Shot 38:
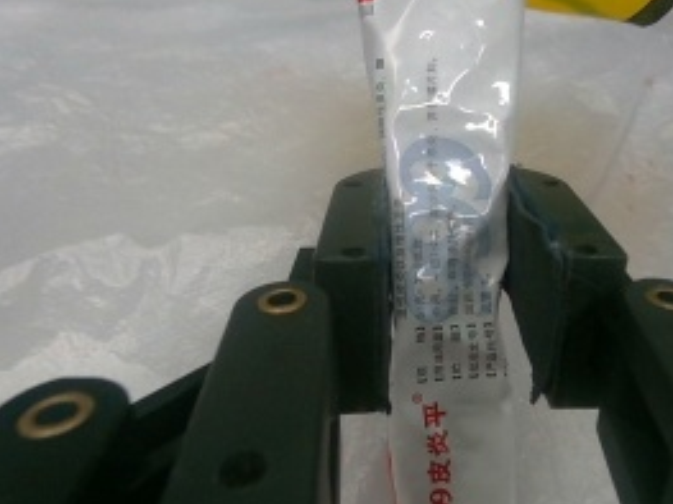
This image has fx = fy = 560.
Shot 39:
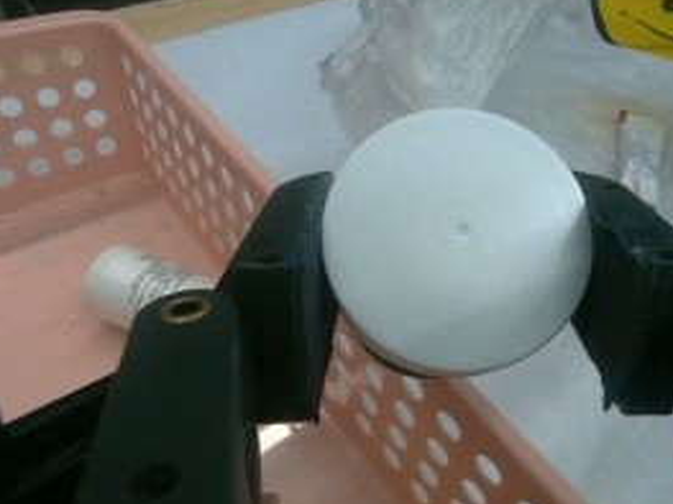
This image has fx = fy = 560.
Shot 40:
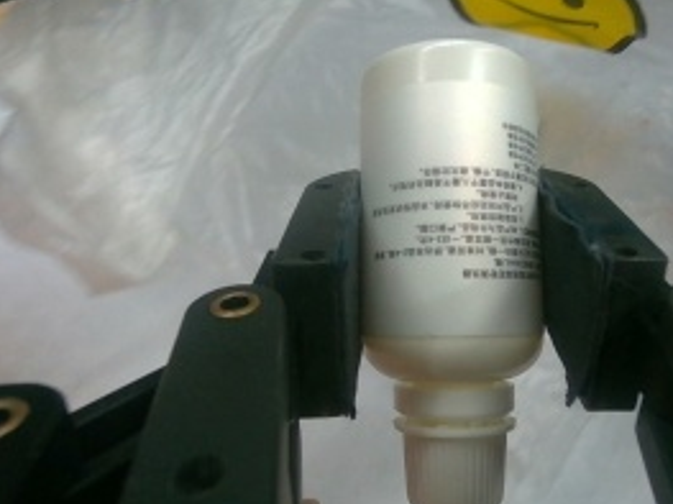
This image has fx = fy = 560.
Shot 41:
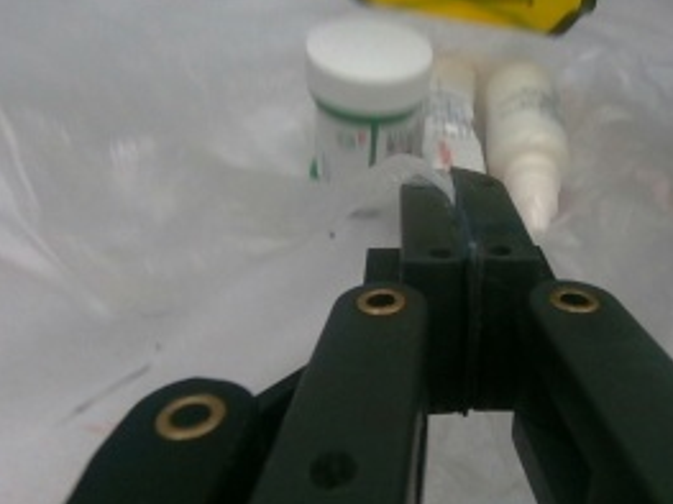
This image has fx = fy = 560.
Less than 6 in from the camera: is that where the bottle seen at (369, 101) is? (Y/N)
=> N
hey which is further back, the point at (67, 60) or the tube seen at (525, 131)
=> the point at (67, 60)
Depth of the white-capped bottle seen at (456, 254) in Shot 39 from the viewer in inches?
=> ~2.8 in
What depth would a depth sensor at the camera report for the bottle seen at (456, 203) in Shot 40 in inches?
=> ~3.2 in
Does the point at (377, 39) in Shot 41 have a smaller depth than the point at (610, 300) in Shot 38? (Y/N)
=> N
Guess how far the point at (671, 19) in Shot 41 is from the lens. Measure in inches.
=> ~12.3 in
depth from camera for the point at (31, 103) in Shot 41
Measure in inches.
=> ~9.5 in
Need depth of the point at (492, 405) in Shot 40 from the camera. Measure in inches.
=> ~3.4 in
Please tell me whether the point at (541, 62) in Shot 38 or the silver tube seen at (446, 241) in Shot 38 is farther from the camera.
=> the point at (541, 62) in Shot 38
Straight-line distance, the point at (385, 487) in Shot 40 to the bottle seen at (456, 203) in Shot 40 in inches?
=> ~6.0 in
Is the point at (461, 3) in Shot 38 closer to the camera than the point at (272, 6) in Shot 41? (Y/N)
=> Y
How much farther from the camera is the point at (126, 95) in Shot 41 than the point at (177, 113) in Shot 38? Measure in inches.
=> 2.8 in
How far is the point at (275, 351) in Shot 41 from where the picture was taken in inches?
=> ~6.6 in
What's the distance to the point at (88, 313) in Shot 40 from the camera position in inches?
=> ~9.9 in
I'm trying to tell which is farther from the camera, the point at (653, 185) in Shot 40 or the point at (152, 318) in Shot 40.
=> the point at (653, 185) in Shot 40
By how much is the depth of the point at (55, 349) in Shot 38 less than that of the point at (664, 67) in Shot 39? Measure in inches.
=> 10.5 in
